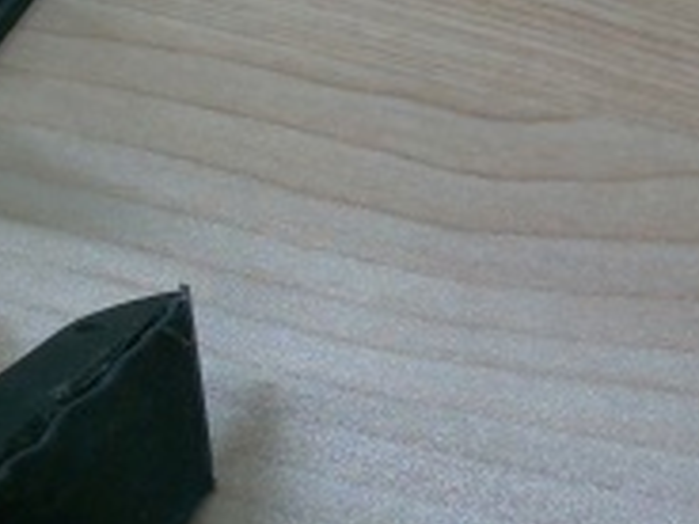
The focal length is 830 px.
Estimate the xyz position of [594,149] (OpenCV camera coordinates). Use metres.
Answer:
(0.034, -0.016, 0.113)

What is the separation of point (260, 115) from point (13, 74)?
0.040 metres

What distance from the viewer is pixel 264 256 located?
0.378ft

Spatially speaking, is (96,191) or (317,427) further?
(96,191)

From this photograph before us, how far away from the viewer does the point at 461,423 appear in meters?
0.099

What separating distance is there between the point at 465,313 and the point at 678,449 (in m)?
0.031

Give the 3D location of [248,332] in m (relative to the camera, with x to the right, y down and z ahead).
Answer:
(-0.012, 0.009, 0.110)

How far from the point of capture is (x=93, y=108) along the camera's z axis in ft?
0.435

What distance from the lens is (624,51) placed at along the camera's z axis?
120 mm

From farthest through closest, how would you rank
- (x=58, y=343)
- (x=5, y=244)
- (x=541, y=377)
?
1. (x=5, y=244)
2. (x=541, y=377)
3. (x=58, y=343)

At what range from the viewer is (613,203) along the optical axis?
108mm

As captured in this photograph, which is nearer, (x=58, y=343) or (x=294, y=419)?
(x=58, y=343)

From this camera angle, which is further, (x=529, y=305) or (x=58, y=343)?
(x=529, y=305)

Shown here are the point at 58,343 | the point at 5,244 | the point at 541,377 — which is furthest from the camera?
the point at 5,244

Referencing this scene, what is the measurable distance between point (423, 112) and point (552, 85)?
0.020 metres

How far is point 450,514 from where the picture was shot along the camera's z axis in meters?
0.094

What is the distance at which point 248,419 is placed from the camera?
0.105 metres

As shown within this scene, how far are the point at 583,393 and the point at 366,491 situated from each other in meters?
0.028

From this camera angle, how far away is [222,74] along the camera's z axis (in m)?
0.131

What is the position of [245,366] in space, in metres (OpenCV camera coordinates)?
(-0.012, 0.013, 0.108)

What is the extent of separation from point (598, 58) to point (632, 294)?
0.130 feet

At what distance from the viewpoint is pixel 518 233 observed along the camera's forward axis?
0.109m
